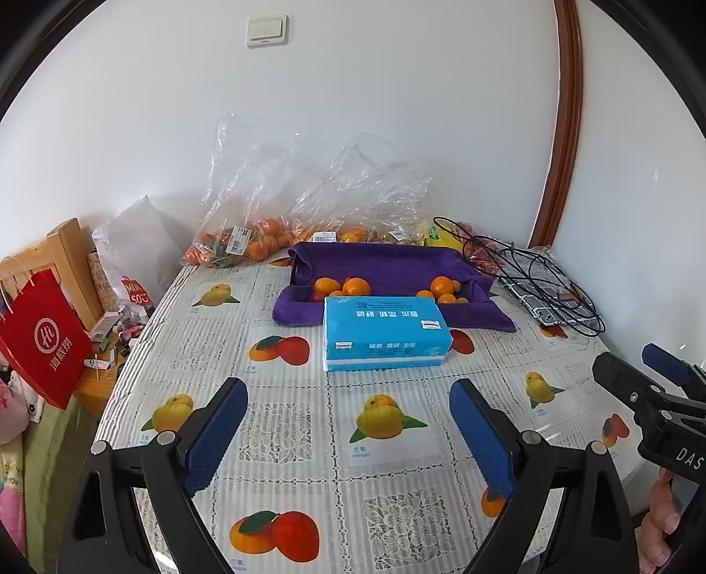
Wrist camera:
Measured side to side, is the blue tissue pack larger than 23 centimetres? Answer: no
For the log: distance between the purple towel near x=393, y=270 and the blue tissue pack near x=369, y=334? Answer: 26.0 centimetres or so.
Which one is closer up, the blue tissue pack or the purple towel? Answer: The blue tissue pack sits closer.
